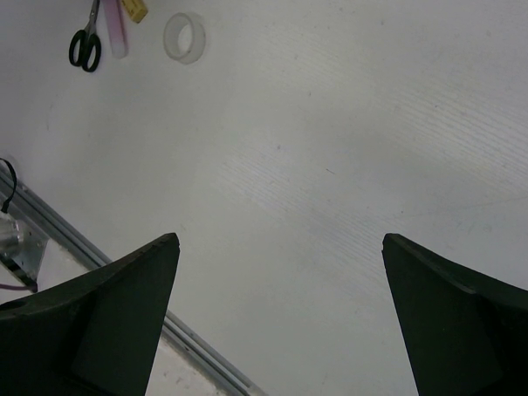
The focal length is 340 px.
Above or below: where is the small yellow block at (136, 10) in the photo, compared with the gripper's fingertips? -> Above.
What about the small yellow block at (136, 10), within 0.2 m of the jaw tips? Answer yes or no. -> No.
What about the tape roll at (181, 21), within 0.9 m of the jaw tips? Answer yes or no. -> Yes.
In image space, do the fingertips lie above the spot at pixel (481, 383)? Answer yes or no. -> Yes.
